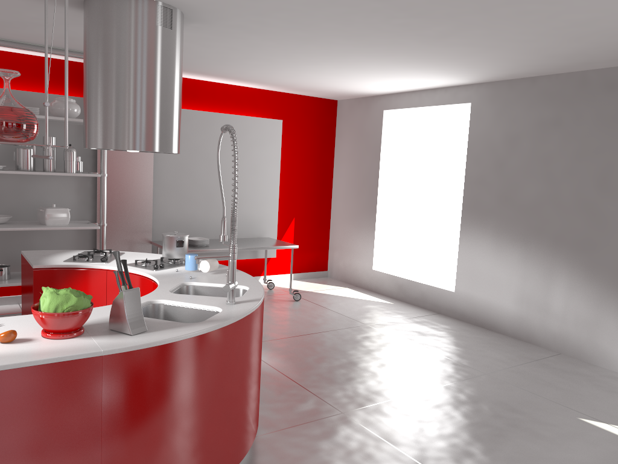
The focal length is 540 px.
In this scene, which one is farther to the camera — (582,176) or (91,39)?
(582,176)

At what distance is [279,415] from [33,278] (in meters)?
1.83

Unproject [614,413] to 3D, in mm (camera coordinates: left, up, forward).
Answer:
(-2152, -1280, 3776)

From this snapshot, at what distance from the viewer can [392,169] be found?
7174 mm

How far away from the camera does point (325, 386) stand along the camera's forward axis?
3965 mm

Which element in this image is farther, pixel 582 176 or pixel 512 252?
pixel 512 252

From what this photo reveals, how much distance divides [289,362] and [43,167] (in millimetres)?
2953

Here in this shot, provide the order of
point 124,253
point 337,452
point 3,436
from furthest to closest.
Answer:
point 124,253, point 337,452, point 3,436

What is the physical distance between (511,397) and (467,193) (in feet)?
8.36

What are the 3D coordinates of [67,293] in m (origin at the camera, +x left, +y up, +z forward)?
(0.94, -0.24, 2.10)

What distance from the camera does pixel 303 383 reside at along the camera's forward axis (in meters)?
4.00

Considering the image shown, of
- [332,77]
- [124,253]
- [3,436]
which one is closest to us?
[3,436]

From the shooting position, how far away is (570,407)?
3.84m

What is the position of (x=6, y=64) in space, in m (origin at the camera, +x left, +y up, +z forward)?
(3.04, 1.68, 5.38)

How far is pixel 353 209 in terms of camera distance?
7498mm

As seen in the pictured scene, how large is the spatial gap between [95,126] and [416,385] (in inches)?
116

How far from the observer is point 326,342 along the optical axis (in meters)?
4.98

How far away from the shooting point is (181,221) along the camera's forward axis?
632cm

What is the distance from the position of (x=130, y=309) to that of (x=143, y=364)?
24cm

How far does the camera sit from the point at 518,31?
364cm

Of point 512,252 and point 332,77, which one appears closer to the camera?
point 512,252

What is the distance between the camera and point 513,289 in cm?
543

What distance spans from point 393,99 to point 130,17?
4.11 m
